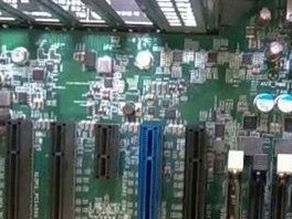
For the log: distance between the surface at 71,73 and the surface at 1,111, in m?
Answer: 0.035m
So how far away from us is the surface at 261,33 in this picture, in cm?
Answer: 19.6cm
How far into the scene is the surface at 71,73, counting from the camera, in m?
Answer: 0.211m
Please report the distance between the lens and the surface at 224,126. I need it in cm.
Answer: 19.7cm
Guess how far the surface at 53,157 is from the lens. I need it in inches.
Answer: 7.9in
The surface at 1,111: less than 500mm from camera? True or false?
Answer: true
